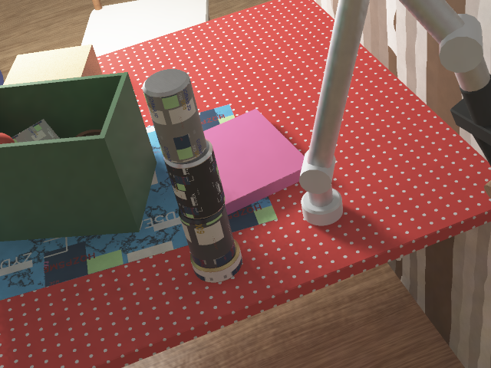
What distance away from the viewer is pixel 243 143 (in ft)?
4.564

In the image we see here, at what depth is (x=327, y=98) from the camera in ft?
3.461

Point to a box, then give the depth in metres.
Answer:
(252, 159), 1.348 metres

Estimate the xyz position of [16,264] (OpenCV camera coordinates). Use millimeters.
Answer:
(-418, 146, 1276)

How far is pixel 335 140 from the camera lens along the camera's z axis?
1118 mm

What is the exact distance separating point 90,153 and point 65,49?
61.1cm

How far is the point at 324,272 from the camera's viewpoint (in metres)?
1.142

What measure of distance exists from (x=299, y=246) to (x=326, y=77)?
0.309 m

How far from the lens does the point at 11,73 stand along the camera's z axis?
164.0 cm

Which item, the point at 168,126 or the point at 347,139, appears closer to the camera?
the point at 168,126

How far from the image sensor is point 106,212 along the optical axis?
49.56 inches

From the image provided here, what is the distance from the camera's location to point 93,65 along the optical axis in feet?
5.506

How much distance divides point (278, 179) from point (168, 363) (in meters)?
0.825

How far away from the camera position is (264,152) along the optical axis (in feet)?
4.462

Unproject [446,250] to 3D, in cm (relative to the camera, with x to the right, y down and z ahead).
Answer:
(46.0, 15.1, 159.4)

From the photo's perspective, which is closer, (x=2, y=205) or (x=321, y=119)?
(x=321, y=119)

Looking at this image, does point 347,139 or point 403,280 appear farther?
point 403,280

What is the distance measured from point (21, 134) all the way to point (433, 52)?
79.0 centimetres
